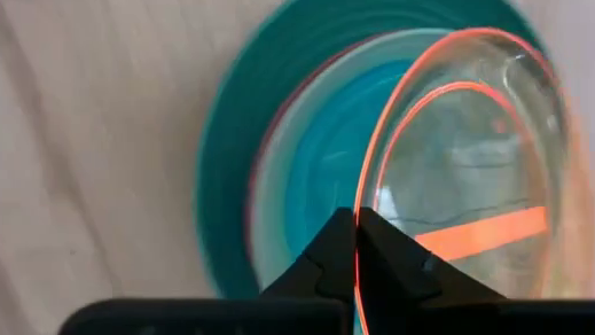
<question>Depth estimate for the spot at column 5, row 226, please. Answer in cm. Use a full sentence.</question>
<answer>The camera is separated from the spot at column 5, row 226 by 20.8 centimeters.</answer>
<question>Determine the distance from the spot at column 56, row 125 to the spot at column 5, row 226. Answer in cm. Use a full sentence.</question>
<answer>From the spot at column 56, row 125 to the spot at column 5, row 226 it is 6.2 centimeters.</answer>
<question>From where this photo was taken, how far away is the spot at column 154, row 267? Answer in cm. Use a full sentence.</question>
<answer>The z-distance from the camera to the spot at column 154, row 267 is 23.6 centimeters.</answer>
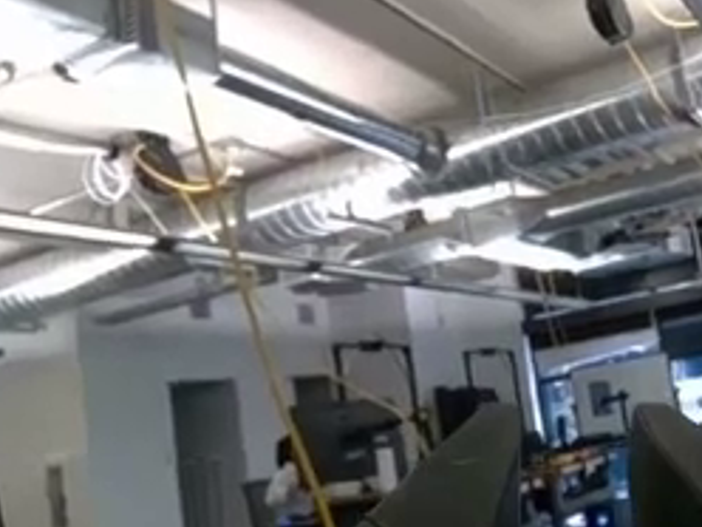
<question>Depth estimate for the spot at column 157, row 511, please. Answer in cm. Use a full sentence.</question>
<answer>The camera is separated from the spot at column 157, row 511 by 628.5 centimeters.</answer>
<question>Determine the distance from the spot at column 629, row 256 to the spot at column 519, row 327. Answer in cm. Use a full sentence.</question>
<answer>From the spot at column 629, row 256 to the spot at column 519, row 327 it is 85.7 centimeters.</answer>
<question>From where this photo was taken, how far away is the spot at column 652, row 239? Answer in cm. Use a full sentence.</question>
<answer>The z-distance from the camera to the spot at column 652, row 239 is 576.7 centimeters.</answer>
